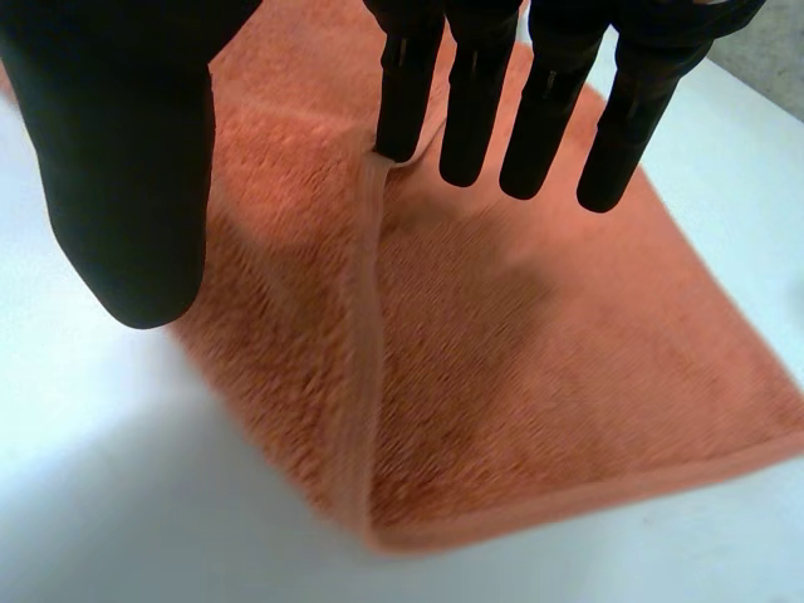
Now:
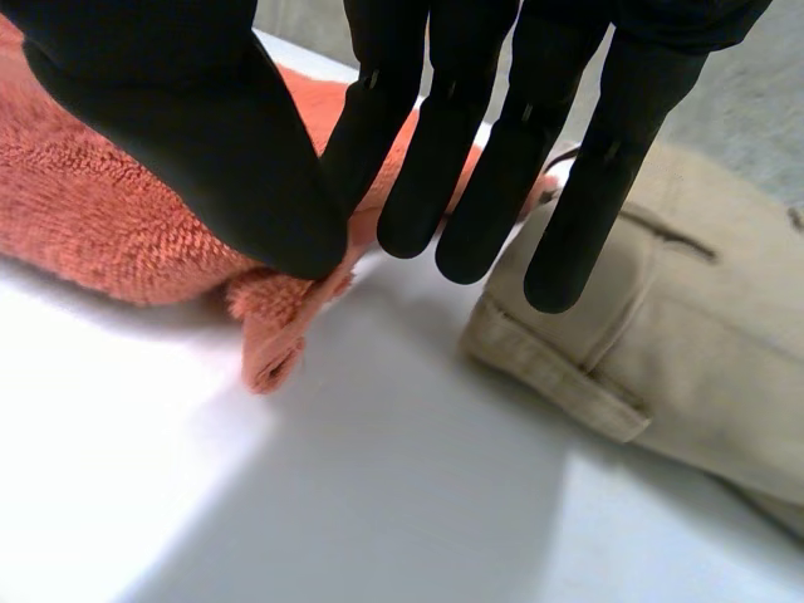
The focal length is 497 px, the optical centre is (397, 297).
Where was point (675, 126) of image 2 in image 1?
out of view
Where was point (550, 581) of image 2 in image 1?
out of view
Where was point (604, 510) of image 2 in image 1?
out of view
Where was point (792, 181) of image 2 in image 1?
out of view
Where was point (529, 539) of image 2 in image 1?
out of view
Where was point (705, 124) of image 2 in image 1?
out of view
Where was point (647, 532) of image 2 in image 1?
out of view
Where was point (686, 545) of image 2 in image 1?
out of view
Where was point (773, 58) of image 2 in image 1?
out of view
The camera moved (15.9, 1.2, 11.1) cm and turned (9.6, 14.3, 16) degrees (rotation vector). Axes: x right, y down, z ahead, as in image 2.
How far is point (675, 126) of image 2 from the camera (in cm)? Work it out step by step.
Same point in image 1: out of view, so can't triangulate
Depth ≈ 48.0 cm
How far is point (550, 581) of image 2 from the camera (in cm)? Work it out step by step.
Same point in image 1: out of view, so can't triangulate
Depth ≈ 14.7 cm
